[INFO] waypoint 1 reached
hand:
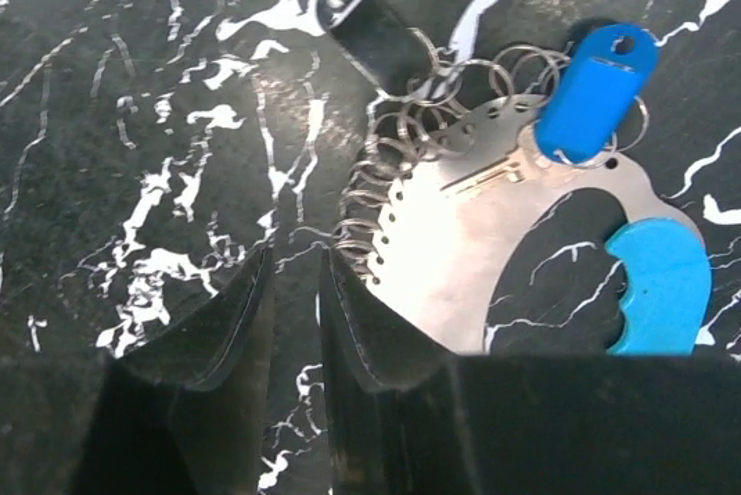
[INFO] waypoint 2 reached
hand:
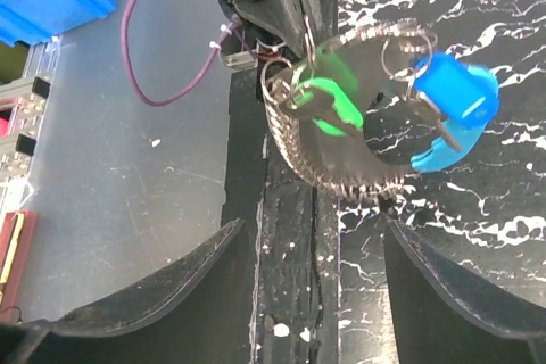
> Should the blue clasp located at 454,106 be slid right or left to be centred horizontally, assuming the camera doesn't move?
left
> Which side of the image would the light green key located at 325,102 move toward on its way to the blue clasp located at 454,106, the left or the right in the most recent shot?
right
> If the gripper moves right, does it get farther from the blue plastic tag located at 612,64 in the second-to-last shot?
no
